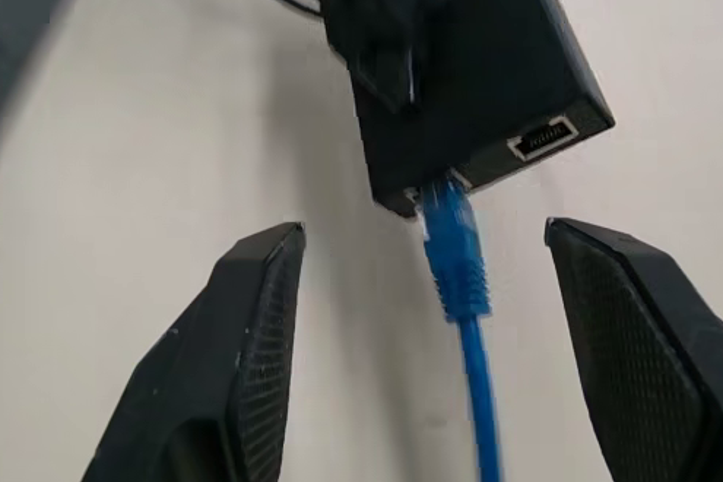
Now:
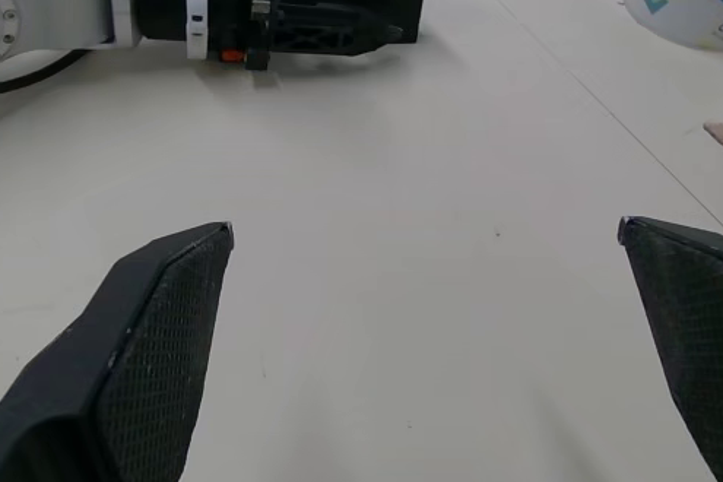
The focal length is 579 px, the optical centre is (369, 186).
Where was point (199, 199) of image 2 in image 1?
hidden
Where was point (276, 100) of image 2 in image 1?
hidden
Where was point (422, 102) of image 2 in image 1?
hidden
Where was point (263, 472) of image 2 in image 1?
[391, 383]
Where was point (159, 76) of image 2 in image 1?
hidden
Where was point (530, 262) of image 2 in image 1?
hidden
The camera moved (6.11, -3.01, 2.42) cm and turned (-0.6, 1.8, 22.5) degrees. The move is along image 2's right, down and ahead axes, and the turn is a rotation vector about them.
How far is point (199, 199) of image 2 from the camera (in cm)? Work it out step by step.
Same point in image 1: hidden, so can't triangulate
Depth ≈ 25.6 cm
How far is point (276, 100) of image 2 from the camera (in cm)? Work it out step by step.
Same point in image 1: hidden, so can't triangulate
Depth ≈ 30.6 cm
